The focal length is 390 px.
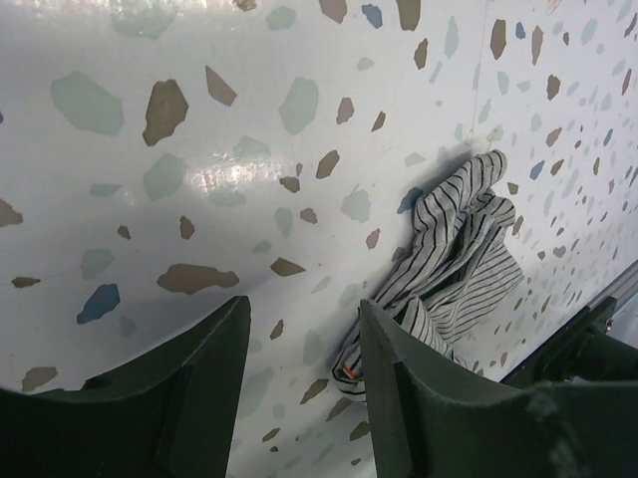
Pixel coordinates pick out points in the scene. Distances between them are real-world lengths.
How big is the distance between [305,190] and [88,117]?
0.080 meters

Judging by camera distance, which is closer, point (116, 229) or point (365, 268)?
point (116, 229)

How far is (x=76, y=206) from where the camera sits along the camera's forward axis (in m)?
0.112

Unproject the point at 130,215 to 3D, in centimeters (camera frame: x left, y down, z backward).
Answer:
(6.2, -0.8, -12.2)

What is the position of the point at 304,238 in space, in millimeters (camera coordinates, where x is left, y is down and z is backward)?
(9, -2, -169)

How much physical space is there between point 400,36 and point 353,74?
0.096ft

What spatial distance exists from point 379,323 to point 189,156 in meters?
0.081

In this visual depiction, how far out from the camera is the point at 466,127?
0.211 meters

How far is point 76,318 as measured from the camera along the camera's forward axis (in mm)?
123

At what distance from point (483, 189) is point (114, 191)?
0.624 feet

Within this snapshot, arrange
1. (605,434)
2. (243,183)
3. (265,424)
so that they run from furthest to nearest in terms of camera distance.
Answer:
(265,424)
(243,183)
(605,434)

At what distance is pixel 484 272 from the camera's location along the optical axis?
0.770 ft

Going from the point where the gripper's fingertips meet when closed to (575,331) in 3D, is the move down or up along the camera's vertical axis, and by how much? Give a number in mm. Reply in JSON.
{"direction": "down", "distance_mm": 83}

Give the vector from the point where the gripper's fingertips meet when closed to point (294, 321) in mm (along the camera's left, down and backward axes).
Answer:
(6, 13, -34)

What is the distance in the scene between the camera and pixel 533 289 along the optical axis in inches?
13.98

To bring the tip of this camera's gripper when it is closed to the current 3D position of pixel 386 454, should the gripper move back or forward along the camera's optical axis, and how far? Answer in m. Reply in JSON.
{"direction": "back", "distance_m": 0.061}

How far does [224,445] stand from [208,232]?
70mm

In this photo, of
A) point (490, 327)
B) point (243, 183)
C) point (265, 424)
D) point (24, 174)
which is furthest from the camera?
point (490, 327)

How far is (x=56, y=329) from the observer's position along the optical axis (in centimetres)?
12.1

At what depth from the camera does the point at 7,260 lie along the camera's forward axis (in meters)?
0.107

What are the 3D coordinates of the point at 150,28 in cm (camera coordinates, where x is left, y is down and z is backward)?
(4.9, -6.0, -10.8)

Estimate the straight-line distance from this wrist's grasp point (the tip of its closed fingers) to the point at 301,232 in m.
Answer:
0.034

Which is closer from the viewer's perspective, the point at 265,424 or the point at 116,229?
the point at 116,229

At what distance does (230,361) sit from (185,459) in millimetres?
38

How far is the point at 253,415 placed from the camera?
0.617 feet

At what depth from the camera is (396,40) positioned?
0.531 feet

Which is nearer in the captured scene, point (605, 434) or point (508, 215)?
point (605, 434)
